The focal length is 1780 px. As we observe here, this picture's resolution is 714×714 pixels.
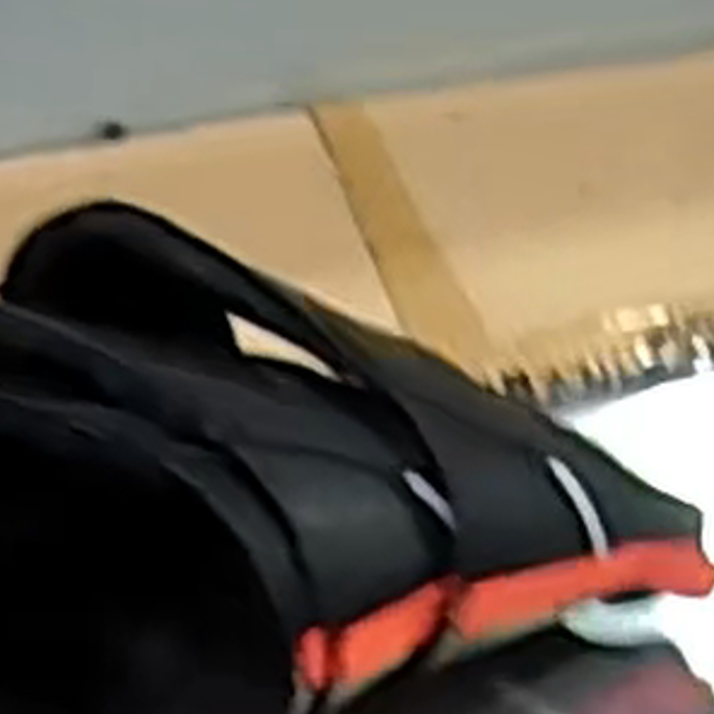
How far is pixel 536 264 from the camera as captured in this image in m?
0.71

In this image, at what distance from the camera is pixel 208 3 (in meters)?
0.85

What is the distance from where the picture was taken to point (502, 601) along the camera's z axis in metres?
0.53

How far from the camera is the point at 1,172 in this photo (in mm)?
759

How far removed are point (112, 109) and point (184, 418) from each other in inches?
15.81

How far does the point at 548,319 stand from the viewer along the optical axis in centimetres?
68.2

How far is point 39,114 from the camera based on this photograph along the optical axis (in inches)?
33.79

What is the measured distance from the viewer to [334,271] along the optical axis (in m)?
0.72

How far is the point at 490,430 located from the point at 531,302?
17.1 centimetres

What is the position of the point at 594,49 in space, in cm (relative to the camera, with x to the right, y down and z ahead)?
(11.7, -15.2, 87.3)

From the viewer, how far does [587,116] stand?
31.26 inches

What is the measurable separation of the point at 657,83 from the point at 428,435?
1.164ft

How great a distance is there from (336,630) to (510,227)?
276 mm

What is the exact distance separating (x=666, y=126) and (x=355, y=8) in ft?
0.56

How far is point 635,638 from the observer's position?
58.1 centimetres

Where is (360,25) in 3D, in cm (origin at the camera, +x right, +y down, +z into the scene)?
(0.2, -16.2, 86.4)

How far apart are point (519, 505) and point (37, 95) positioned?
0.42m

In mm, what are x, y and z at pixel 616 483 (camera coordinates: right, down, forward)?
(80, 39, 560)
